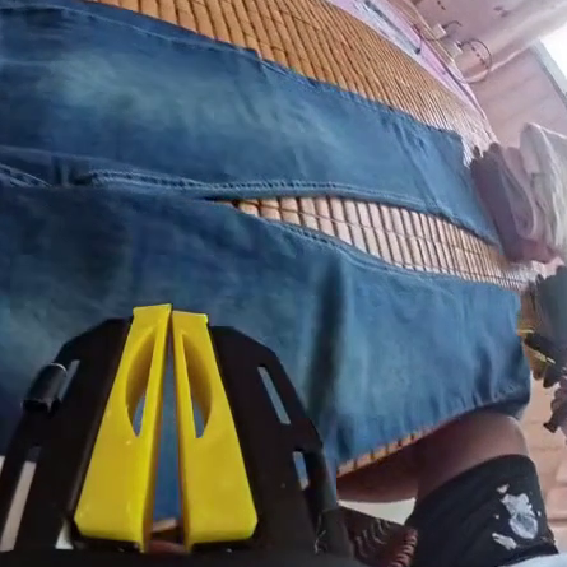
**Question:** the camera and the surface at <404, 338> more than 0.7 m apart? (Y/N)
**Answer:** N

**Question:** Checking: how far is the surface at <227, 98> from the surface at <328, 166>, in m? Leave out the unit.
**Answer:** 0.148

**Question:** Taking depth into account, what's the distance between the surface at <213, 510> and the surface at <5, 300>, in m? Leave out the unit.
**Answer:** 0.195

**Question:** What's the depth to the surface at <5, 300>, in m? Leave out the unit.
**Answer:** 0.172

